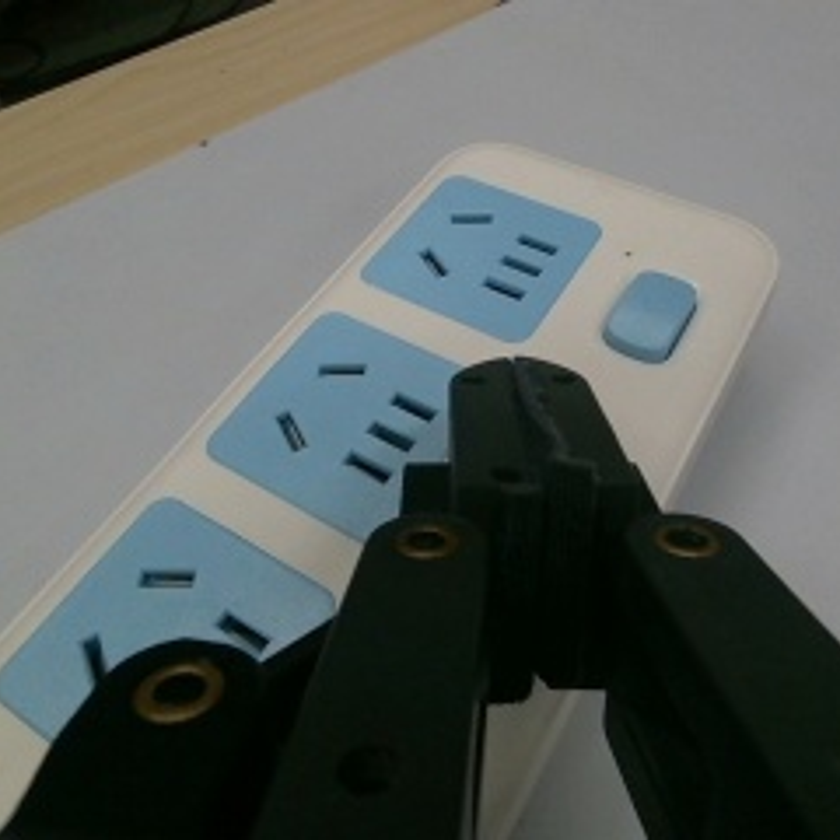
Q1. Would a finger opening of 30 mm be wide enough for the small blue switch? (yes/no)
A1. yes

Q2. Relative to the small blue switch at pixel (652,313), where is the power strip at pixel (537,260) along the camera's left/right, up/down and forward/back axes? [millimeters] Count right and up and forward as positive.
A2. -19, 11, 10

